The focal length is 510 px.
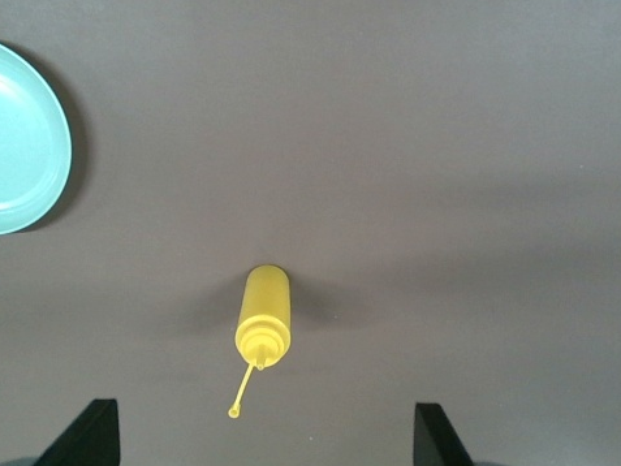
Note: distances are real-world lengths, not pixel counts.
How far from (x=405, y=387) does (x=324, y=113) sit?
1.118 ft

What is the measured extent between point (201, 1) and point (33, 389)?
48.5 centimetres

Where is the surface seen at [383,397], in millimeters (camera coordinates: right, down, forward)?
(89, 202, 618)

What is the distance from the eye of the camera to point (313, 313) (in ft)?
1.904

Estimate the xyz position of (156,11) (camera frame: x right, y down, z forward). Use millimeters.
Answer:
(-149, -215, 481)

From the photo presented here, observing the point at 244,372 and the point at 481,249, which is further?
the point at 244,372

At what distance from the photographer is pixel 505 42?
0.501 metres

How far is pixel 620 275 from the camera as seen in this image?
1.908 ft

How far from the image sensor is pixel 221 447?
632mm

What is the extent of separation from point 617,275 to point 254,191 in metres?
0.426

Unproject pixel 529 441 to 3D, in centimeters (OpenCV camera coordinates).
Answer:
(28.0, 26.8, 64.6)

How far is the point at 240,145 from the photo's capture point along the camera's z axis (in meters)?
0.521

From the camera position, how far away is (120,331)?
58.0 cm

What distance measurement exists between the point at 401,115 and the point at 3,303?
1.606 ft

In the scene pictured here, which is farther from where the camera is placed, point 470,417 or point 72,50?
point 470,417

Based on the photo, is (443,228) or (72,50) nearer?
(72,50)

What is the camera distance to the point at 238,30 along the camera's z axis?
0.489 metres

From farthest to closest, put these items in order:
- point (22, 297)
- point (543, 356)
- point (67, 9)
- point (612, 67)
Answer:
1. point (543, 356)
2. point (22, 297)
3. point (612, 67)
4. point (67, 9)

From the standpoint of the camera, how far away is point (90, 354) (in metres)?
0.587

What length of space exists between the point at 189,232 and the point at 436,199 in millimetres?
270

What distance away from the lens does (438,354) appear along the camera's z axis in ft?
1.977

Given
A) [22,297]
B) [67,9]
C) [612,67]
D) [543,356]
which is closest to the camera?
[67,9]

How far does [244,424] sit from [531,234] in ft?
1.343
